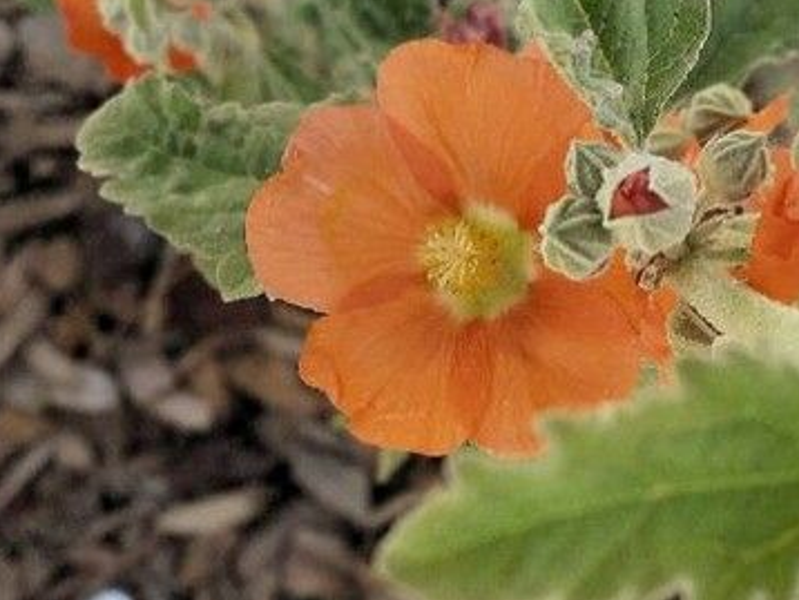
Q: Depth to the orange flower petal @ (485, 121), please. Measure in inches. Roughly is fine. Answer in a sentence.
A: I'd estimate 9 inches.
Q: What's the z-distance of the surface at (45, 103) from the camera, in inches? Roughly is fine. Tell me briefly.
A: Close to 16 inches.
Q: When you look at this photo, can you tell me which of the two, the orange flower @ (447, 255) or the green leaf @ (643, 505), is positioned farther away from the camera that took it? Answer in a sentence.
A: The orange flower is farther.
Q: Give the 3D distance separating the orange flower petal @ (485, 121) and the green leaf @ (643, 505). Measure in inches. Roughly is fine. Tell me briefly.
A: Looks like 2 inches.
Q: which of the surface at (730, 250) and the surface at (219, 355) does the camera see from farther away
Tell me briefly.
A: Looks like the surface at (219, 355).
Q: How far away does the surface at (648, 560) sit from the point where this was shot, in inches? Roughly is fine. Answer in a sentence.
A: Its depth is about 7 inches.
